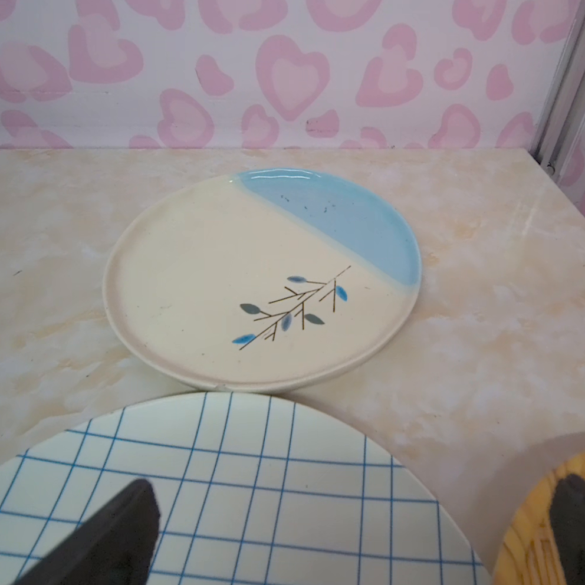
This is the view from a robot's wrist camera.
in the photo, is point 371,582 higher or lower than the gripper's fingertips Point 371,582 is lower in the photo.
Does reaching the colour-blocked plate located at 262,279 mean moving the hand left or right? Aligning the TCP with the colour-blocked plate located at 262,279 requires a shift to the left.
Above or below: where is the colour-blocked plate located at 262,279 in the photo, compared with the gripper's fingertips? The colour-blocked plate located at 262,279 appears above the gripper's fingertips in the photo.
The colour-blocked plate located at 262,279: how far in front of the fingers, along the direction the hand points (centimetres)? The forward offset of the colour-blocked plate located at 262,279 from the gripper's fingertips along the approach axis is 17.4 centimeters.
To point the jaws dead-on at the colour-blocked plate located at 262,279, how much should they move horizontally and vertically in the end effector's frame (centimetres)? To center the colour-blocked plate located at 262,279 on the tool axis, the gripper moves 5.6 centimeters left and 3.3 centimeters down.
